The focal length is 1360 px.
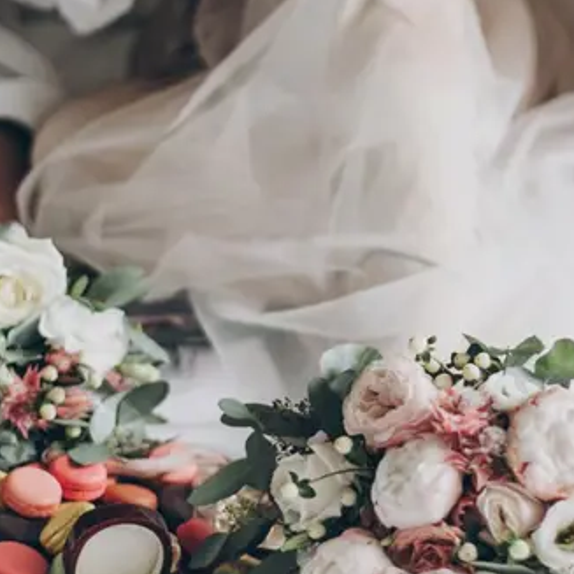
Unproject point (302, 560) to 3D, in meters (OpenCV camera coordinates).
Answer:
(0.01, 0.15, 0.73)

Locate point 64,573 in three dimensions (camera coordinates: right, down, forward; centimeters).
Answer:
(-13, 17, 82)

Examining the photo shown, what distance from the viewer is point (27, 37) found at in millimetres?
1396

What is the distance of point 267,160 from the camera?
1186 millimetres

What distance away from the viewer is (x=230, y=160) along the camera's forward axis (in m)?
1.18

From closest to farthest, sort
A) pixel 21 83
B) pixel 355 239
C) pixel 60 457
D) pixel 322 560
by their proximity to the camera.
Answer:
pixel 322 560 → pixel 60 457 → pixel 355 239 → pixel 21 83

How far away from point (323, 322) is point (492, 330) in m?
0.14

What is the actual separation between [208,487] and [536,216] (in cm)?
45

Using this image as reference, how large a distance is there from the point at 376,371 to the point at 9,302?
30 centimetres

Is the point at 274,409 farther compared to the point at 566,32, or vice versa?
the point at 566,32

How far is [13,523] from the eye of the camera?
0.86m

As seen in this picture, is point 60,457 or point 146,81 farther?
point 146,81

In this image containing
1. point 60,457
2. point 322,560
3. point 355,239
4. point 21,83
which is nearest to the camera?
point 322,560

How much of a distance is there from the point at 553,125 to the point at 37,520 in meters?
0.62

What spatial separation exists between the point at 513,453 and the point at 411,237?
0.41 metres

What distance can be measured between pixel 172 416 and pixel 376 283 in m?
0.20

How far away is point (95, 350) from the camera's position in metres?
0.94

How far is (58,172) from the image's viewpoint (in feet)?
4.10

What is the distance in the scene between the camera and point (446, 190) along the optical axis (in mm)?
1081

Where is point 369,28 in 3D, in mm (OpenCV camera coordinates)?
(69, -215, 1141)

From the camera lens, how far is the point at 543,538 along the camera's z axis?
66cm

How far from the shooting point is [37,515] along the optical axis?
2.86 feet

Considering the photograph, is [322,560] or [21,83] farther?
[21,83]
